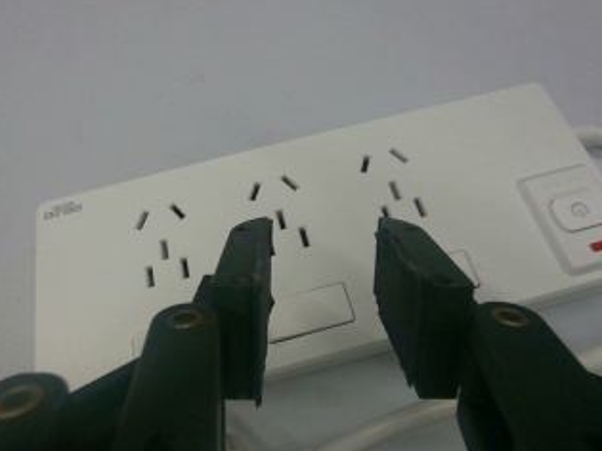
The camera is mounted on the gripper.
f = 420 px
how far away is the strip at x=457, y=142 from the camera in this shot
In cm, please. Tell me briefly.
Depth: 16.5cm.
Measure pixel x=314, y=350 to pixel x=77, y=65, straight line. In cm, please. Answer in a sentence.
The distance is about 20.2cm.
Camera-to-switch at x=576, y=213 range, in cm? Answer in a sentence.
The switch at x=576, y=213 sits about 14.7cm away.
